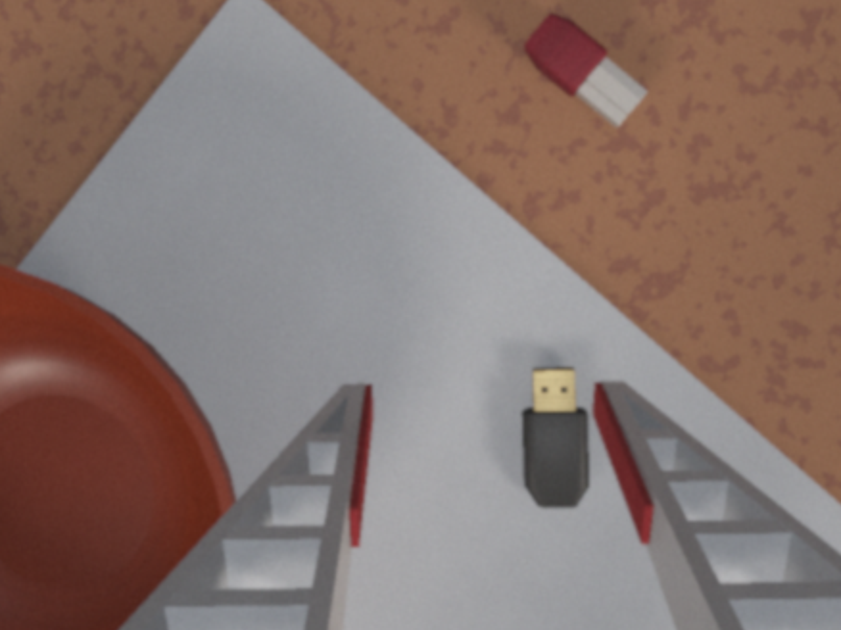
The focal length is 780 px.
### As seen by the hand camera, should the hand move up or down to line up on the plug seen at 555,440? Format: JSON
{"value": "down"}

### The plug seen at 582,68: nearer than 0.05 m to the end effector's fingertips? Format: JSON
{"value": false}

### Could you tell me how far to the left or right the bowl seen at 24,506 is from the fingers? Give it in m. Format: JSON Count left as positive.
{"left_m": 0.137}

### how far to strafe and how far to raise or lower to aim at the point at 306,14
Give it in m. Format: JSON Count left and up as positive.
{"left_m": 0.045, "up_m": 0.058}

### I need to know whether the point at 582,450 is less than 0.05 m from the hand's fingertips. Format: JSON
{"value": false}

### Relative to where the hand is now, is the plug seen at 555,440 left or right? Format: JSON
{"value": "right"}

### How far in the gripper's pointing direction does the plug seen at 555,440 lie beyond the fingertips? Give it in m. Format: JSON
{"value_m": 0.068}

### Advance the TCP 0.13 m along its approach direction: would it remain short of the bowl? Format: JSON
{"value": false}

